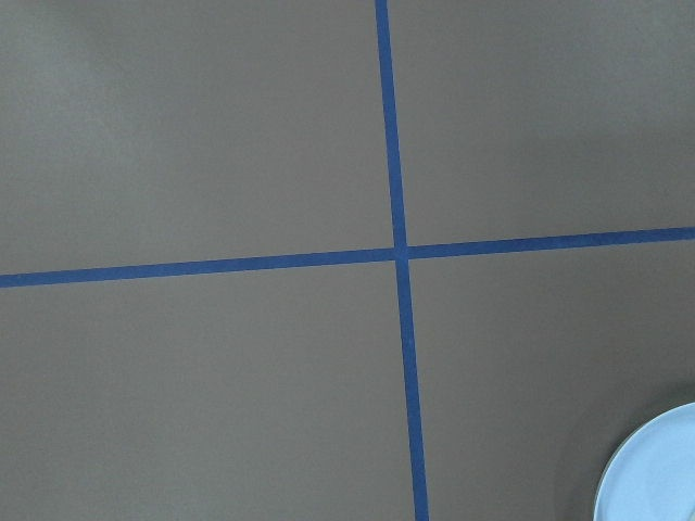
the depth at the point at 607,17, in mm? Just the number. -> 405
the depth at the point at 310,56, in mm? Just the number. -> 411
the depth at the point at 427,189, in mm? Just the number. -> 398
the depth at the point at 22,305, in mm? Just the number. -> 403
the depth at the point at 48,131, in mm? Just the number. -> 415
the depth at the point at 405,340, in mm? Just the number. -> 388
